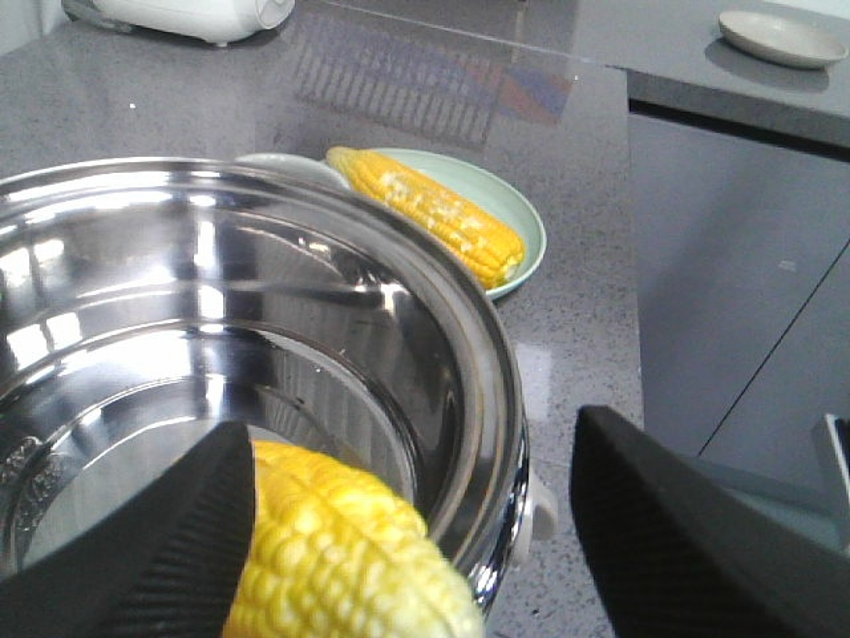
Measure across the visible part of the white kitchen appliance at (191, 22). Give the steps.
Actual size ≈ 19.9 cm
Edges: (98, 22), (282, 22)
Apparent size = 282 - 98 = 184 px
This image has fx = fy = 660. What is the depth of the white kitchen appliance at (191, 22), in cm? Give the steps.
Depth = focal length × actual size / apparent size = 660 × 19.9 / 184 = 71.4 cm
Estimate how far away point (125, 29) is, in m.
0.736
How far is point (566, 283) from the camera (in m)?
0.502
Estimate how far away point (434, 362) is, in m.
0.260
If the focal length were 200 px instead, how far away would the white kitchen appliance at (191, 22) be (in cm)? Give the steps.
Depth = focal length × actual size / apparent size = 200 × 19.9 / 184 = 21.6 cm
